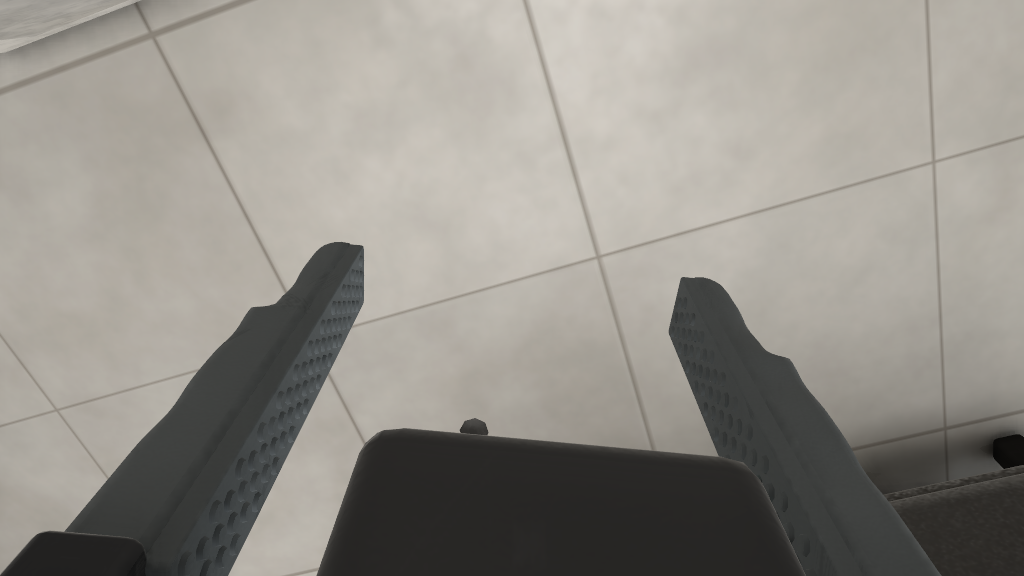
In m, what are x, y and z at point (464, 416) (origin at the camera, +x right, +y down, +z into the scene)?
(-0.101, 0.274, 1.376)

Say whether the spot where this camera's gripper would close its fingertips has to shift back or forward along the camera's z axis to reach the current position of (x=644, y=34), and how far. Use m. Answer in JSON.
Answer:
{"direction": "forward", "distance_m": 0.875}

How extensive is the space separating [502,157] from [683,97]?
0.322 meters

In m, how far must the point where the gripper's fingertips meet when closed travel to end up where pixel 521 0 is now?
0.971

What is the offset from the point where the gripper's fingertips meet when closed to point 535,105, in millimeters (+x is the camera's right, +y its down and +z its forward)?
(38, -310, 926)

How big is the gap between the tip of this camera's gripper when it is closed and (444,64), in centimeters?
98.1

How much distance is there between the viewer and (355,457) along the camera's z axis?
1430 millimetres

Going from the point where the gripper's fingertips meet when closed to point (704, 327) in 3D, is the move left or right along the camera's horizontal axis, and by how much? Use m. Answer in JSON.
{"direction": "right", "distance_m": 0.041}

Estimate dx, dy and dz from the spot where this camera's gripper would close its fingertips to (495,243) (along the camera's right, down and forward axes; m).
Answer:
(-0.033, -0.083, 1.036)

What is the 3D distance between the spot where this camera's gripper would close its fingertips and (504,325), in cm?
111.3

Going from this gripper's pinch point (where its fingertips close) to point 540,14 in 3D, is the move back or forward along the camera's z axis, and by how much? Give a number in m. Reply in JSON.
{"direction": "forward", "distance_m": 0.865}

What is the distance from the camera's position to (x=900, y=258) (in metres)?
1.202

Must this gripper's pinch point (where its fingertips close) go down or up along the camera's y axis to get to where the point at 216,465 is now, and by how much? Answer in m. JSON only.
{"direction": "down", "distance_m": 0.024}

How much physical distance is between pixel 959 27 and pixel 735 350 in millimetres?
1198

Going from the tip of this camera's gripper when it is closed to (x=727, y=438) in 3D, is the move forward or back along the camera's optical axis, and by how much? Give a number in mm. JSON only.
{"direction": "back", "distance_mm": 45}

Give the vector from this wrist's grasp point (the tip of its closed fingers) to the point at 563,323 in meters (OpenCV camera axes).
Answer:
(0.100, 0.070, 1.106)

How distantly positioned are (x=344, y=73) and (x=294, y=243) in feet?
1.089

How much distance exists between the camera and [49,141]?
1137 millimetres

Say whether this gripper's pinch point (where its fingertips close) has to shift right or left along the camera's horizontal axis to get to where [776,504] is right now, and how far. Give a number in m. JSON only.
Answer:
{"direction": "right", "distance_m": 0.039}

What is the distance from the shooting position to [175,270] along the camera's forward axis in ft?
4.071
